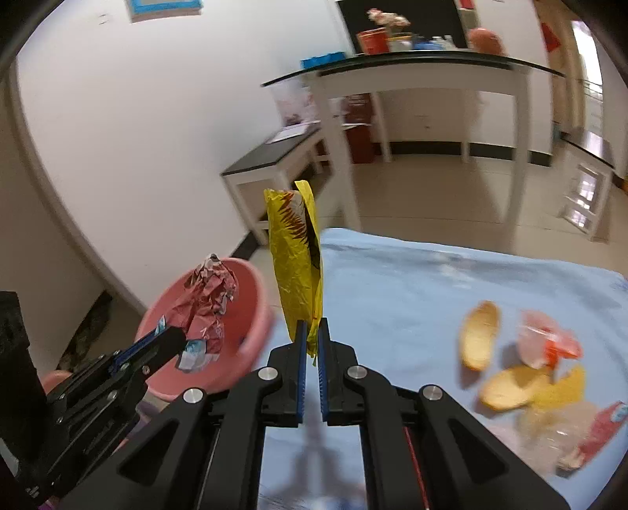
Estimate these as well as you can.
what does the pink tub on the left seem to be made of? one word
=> plastic
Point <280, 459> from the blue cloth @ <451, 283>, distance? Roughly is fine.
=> Roughly 25 centimetres.
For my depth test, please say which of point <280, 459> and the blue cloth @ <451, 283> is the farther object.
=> The blue cloth @ <451, 283>.
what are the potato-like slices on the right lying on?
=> a light blue cloth
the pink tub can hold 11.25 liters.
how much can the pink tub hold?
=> the pink tub can hold 11.25 liters.
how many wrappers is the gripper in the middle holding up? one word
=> one
